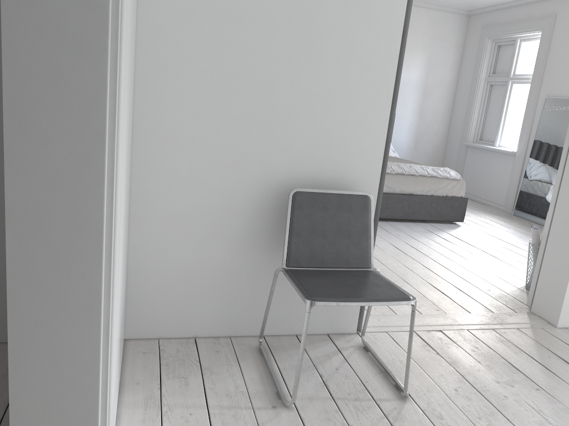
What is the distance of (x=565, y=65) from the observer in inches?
232

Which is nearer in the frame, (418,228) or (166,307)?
(166,307)

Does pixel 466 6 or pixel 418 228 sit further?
pixel 466 6

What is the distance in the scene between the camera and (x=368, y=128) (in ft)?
7.85

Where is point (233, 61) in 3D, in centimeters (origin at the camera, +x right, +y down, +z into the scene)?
(-22, -66, 215)

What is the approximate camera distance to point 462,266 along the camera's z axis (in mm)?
4059

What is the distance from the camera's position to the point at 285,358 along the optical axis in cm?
232

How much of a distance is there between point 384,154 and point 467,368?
113 cm

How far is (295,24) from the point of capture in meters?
2.18

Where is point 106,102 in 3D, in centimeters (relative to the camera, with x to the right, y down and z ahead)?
(-40, -25, 111)

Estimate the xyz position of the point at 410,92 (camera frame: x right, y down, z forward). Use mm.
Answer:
(1995, -1871, 7775)

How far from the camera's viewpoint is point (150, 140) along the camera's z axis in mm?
2147

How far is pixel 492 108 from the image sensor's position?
7.33 metres

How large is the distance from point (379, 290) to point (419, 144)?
21.0 ft

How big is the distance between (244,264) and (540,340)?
70.3 inches

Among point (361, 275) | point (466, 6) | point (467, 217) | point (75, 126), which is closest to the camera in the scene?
point (75, 126)

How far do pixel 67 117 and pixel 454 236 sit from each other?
4535mm

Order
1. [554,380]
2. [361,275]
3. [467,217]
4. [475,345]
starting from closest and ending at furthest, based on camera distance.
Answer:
1. [361,275]
2. [554,380]
3. [475,345]
4. [467,217]

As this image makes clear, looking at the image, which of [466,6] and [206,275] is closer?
[206,275]

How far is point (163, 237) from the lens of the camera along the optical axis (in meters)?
2.27

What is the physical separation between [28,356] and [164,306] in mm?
1146

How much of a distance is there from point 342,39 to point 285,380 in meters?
1.55

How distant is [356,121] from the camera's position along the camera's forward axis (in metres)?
2.37
